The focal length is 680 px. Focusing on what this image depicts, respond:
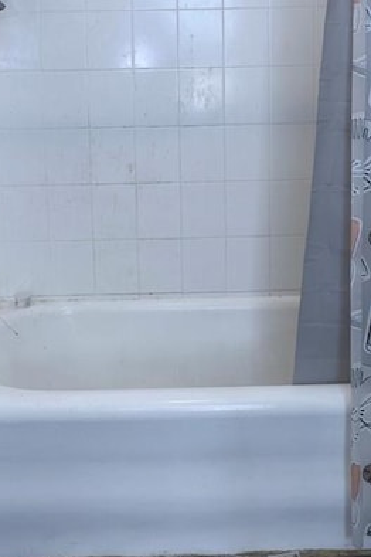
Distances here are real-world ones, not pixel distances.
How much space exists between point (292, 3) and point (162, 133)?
24.8 inches

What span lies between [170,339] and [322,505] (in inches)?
32.4

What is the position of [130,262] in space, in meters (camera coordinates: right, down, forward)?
(-0.20, -0.06, 2.45)

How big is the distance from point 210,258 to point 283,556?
1011mm

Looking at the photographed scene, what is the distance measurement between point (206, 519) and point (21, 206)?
122 centimetres

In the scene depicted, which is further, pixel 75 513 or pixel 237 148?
pixel 237 148

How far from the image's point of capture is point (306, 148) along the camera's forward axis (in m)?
2.35

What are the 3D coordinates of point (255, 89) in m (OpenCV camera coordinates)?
(0.24, -0.66, 2.30)

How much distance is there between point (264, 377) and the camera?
2.41 meters

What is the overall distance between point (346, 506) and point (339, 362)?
1.21 feet

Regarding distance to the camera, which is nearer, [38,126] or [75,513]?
[75,513]

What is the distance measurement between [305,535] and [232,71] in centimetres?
145

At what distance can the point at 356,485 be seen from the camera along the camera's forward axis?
176cm

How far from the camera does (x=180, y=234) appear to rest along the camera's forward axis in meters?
2.43

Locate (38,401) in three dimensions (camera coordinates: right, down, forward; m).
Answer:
(-0.36, 0.30, 1.73)

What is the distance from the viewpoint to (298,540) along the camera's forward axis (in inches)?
72.5

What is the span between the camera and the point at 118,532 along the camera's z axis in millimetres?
1825

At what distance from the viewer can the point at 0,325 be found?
2.27 m

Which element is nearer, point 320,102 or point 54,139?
point 320,102

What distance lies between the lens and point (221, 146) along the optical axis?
235 cm

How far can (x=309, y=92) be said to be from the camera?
2.31 m
